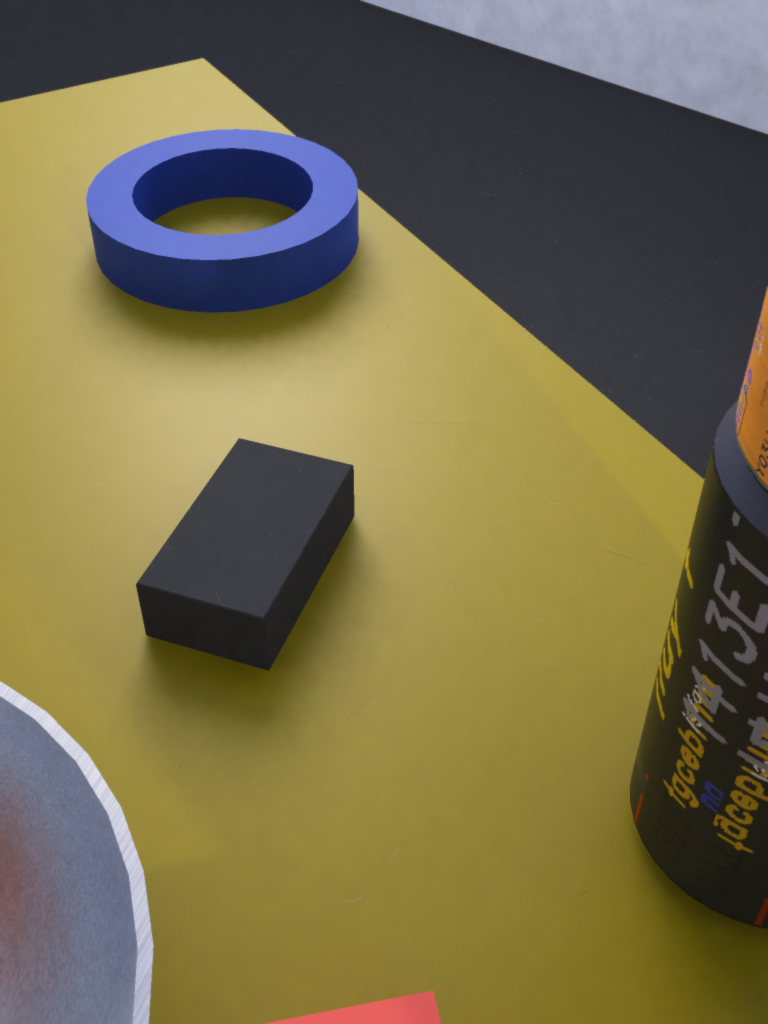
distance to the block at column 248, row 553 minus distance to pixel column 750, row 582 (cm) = 12.3
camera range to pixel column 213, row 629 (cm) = 33.8
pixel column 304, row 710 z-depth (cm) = 33.2
